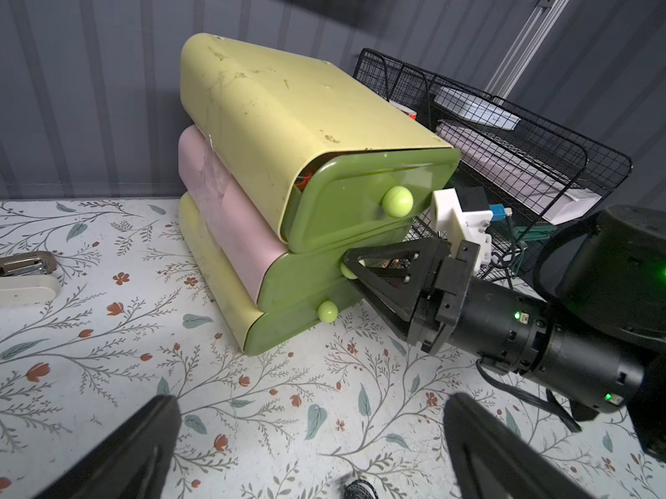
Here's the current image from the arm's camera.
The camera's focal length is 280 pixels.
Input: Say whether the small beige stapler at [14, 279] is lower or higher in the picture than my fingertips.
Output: In the picture, the small beige stapler at [14, 279] appears higher than the fingertips.
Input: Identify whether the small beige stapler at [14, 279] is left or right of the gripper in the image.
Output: My answer: left.
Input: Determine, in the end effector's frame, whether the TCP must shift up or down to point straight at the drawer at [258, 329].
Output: Go down.
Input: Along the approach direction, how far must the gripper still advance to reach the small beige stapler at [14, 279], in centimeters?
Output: It's 15.9 centimeters.
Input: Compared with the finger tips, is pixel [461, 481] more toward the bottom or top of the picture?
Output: Pixel [461, 481] is closer to the bottom edge than the finger tips.
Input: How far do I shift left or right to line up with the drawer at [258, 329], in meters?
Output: 0.045 meters left, roughly.
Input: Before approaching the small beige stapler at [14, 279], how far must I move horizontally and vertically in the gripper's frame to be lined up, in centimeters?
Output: Shift 27.4 centimeters left and 5.4 centimeters down.
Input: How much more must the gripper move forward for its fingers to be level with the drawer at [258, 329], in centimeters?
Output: 13.9 centimeters in the pointing direction.
